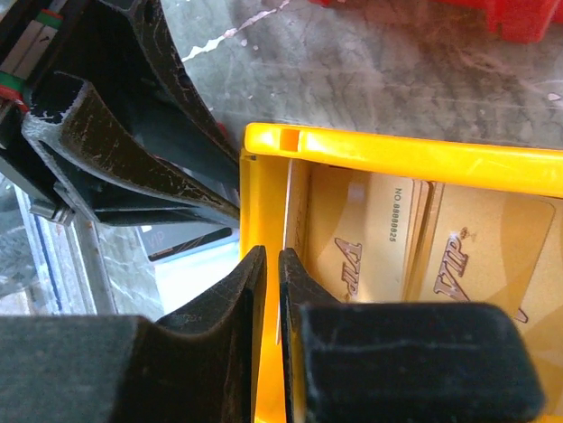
Q: What is the depth value of the surface at (337, 204)?
A: 17.6 centimetres.
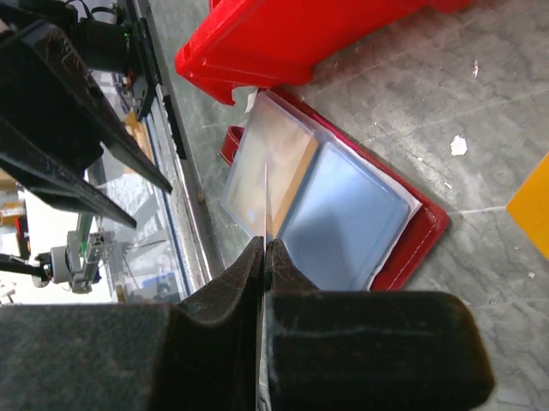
Q: What is the depth value of the surface at (476, 196)?
A: 13.4 centimetres.
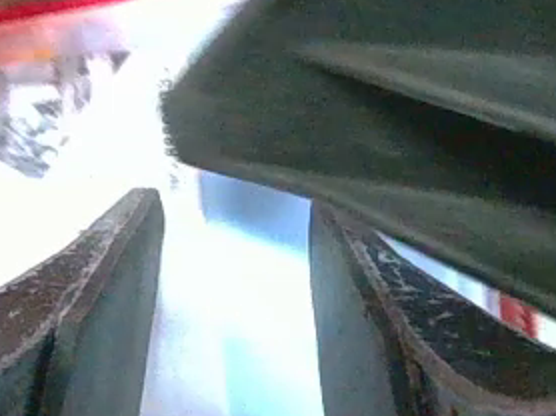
Q: What is the depth value of the surface at (95, 135)?
A: 15.5 centimetres.
